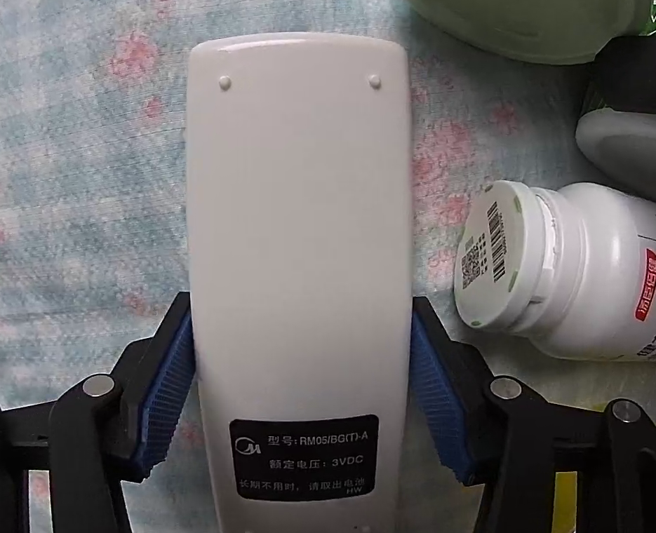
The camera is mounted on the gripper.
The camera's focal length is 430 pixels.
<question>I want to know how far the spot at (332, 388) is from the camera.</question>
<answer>About 10.6 cm</answer>
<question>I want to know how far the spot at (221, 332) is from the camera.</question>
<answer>About 10.2 cm</answer>
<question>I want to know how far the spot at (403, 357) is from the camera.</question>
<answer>About 10.8 cm</answer>
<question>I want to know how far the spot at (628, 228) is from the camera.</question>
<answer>About 8.6 cm</answer>
